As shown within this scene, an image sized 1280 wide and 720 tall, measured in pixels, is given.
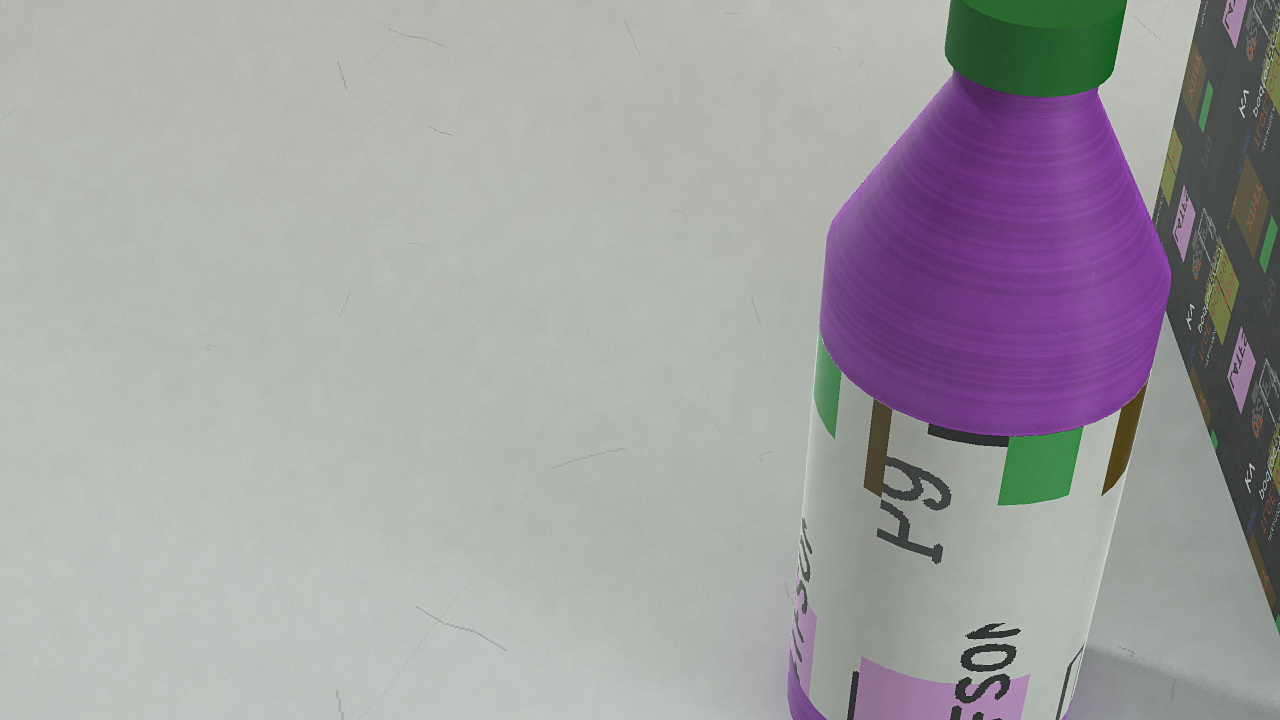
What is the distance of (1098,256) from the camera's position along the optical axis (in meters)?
0.310

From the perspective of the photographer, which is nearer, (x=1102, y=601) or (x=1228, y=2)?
(x=1102, y=601)

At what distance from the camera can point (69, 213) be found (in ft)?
1.898

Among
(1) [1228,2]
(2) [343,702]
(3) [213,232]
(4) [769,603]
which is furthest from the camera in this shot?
(3) [213,232]

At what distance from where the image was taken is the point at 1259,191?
0.454 metres

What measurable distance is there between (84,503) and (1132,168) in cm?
36.7

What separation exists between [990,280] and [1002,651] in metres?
0.090

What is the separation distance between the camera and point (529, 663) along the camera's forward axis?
422 millimetres

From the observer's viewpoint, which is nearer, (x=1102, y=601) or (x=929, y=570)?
(x=929, y=570)

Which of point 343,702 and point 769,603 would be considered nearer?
point 343,702

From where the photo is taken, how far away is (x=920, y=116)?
323 millimetres

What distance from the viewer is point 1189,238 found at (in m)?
0.515

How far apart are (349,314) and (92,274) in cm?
8.7

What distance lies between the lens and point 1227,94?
1.583 ft

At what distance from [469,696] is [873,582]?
0.112 metres

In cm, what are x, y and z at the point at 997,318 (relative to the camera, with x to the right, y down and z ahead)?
(6.4, -0.7, 30.9)

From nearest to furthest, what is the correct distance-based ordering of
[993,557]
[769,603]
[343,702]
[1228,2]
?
[993,557], [343,702], [769,603], [1228,2]

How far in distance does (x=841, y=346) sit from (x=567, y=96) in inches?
13.04

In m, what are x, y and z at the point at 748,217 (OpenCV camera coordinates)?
(0.036, -0.048, 0.580)

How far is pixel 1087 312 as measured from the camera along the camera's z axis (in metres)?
0.310

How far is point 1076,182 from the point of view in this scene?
30.6 centimetres

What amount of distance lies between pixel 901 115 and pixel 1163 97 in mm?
101

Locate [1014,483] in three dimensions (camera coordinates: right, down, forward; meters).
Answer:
(0.071, 0.023, 0.328)
